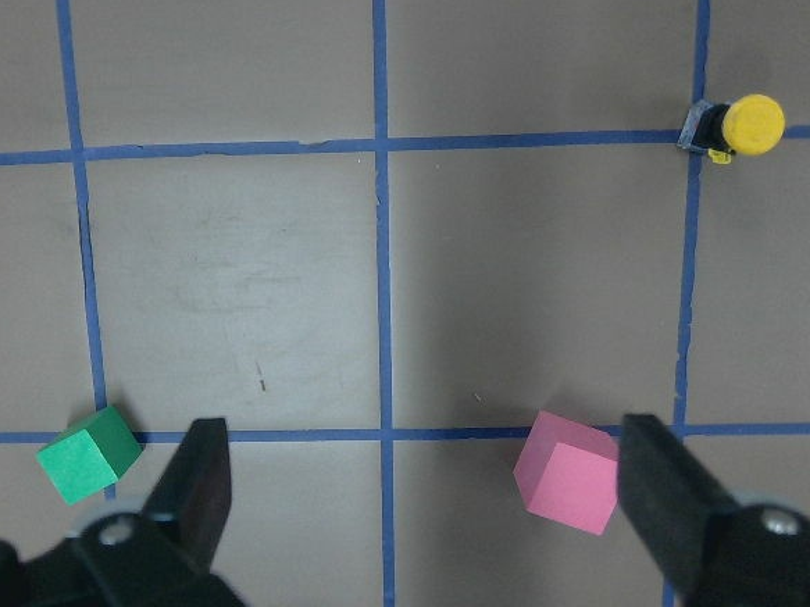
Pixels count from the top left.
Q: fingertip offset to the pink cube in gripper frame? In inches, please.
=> Head 4.6 inches to the right, 6.6 inches down and 11.2 inches forward.
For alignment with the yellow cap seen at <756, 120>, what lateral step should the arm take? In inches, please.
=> Around 8.8 inches to the right.
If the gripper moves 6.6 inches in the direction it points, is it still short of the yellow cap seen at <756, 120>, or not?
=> Yes.
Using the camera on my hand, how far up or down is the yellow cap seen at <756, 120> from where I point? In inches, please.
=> 3.2 inches up.
